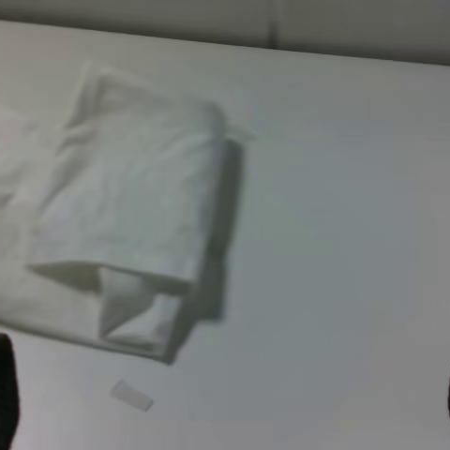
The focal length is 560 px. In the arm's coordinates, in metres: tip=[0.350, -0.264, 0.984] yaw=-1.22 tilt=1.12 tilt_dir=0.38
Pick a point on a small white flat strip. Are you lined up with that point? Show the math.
Small white flat strip: pixel (130, 397)
Where the gripper would land if lowered vertically: below the picture
Error right in the picture: about -0.068 m
Error up in the picture: about 0.100 m
Picture right, in the arm's axes = (cos(yaw), sin(yaw)) = (cos(-1.22), sin(-1.22)) = (0.344, -0.939)
Picture up, in the arm's axes = (-sin(yaw), cos(yaw)) = (0.939, 0.344)
Move = error right * picture right + error up * picture up = -0.068 * (0.344, -0.939) + 0.100 * (0.939, 0.344) = (0.071, 0.098) m
Goal = tip + move = (0.350, -0.264) + (0.071, 0.098) = (0.421, -0.166) m
Length of the move = sqrt(0.071^2 + 0.098^2) = 0.121 m
Lined up (within 0.02 m)? 0.121 >= 0.02, so no
